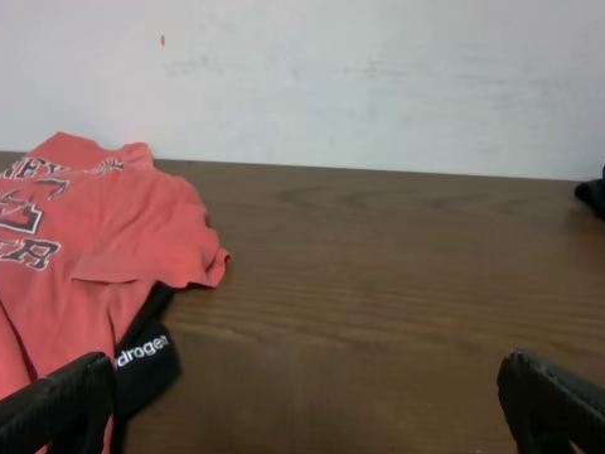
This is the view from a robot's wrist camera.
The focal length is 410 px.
(1) Along the line the hand is pointing, how far ahead of the fingertips does the red cloth near (38, 262) lie?
A: 21.9 cm
B: 45.9 cm
C: 10.4 cm
Solution: A
(2) How far should you strafe to line up with the red cloth near (38, 262)?
A: left: 22.6 cm
B: right: 22.6 cm
Solution: A
